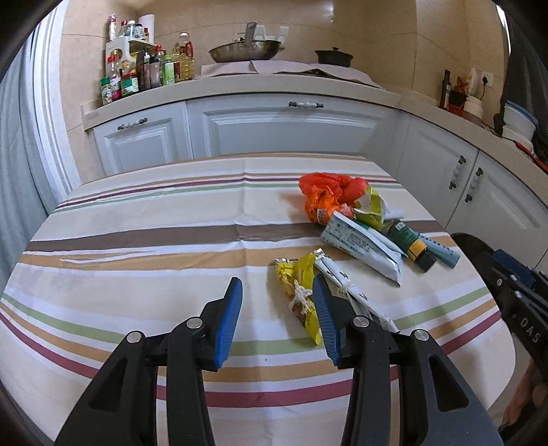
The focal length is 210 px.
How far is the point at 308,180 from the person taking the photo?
270 millimetres

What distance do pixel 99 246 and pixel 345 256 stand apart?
30.8 centimetres

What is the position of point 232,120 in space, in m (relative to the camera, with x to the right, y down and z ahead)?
(-0.147, -0.361, 0.612)

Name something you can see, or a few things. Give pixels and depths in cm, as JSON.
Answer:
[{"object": "white wrapper", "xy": [346, 285], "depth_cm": 17.1}, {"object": "striped tablecloth", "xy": [137, 240], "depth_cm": 21.8}, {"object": "yellow wrapper", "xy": [301, 295], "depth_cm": 15.4}]

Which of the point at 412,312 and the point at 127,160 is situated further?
the point at 127,160

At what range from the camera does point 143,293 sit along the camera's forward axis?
0.538 ft

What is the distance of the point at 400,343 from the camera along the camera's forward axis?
67mm

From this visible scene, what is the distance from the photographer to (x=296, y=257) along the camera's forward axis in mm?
209

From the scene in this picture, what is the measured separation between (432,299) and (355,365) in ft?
0.54

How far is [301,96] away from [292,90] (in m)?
0.04

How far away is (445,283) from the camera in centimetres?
17.7

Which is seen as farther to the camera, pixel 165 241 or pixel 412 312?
pixel 165 241

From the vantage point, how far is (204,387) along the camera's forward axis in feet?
0.36

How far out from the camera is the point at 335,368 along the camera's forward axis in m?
0.12

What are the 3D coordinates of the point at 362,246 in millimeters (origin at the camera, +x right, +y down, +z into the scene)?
(83, 16, 192)

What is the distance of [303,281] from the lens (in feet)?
0.54

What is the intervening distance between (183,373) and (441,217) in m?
0.79

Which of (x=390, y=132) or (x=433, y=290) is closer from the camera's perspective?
(x=433, y=290)
